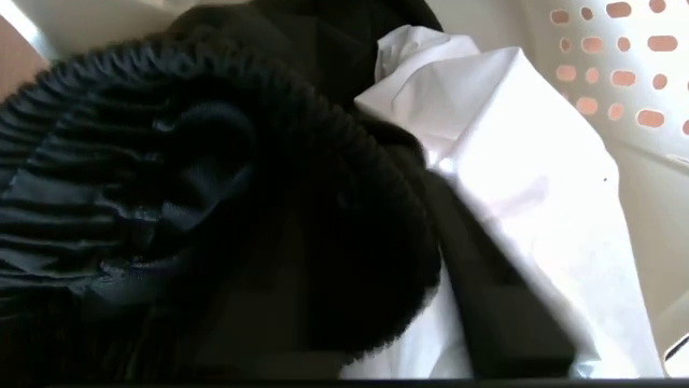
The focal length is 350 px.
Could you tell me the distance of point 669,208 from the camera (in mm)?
274

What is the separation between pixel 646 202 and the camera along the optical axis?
283mm

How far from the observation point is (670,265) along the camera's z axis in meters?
0.26
